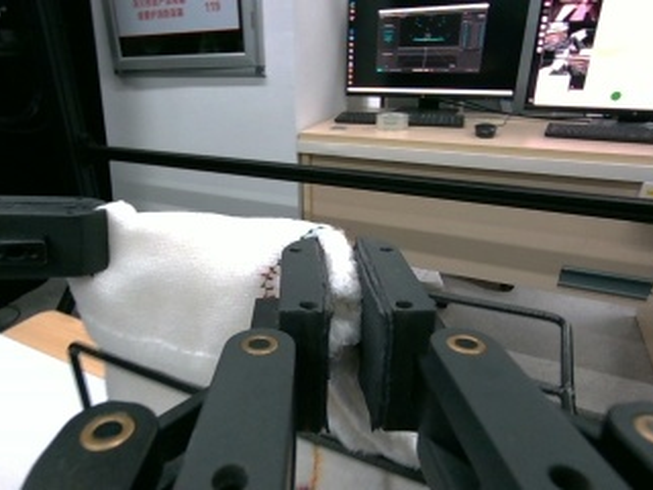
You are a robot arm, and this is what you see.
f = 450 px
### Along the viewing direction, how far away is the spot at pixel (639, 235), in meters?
1.178m

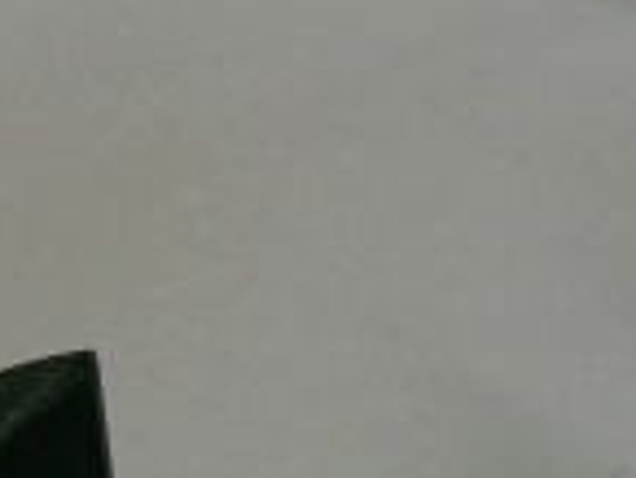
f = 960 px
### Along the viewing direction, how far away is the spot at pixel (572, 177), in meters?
0.189m

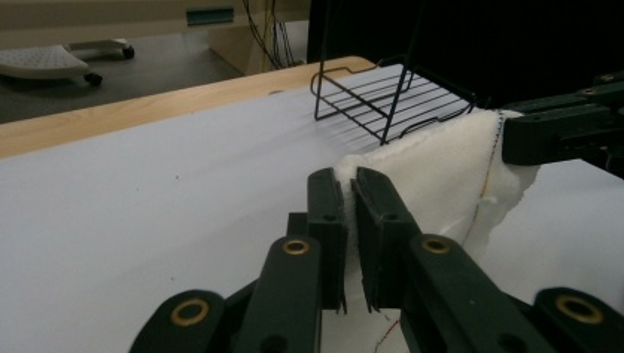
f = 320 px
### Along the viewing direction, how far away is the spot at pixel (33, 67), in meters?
1.370m

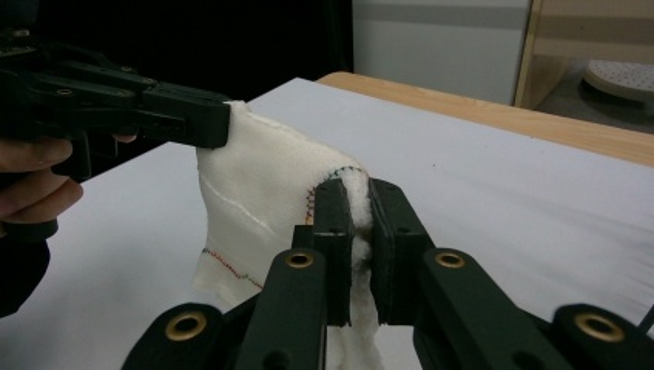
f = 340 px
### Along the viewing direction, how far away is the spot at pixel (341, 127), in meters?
0.450m

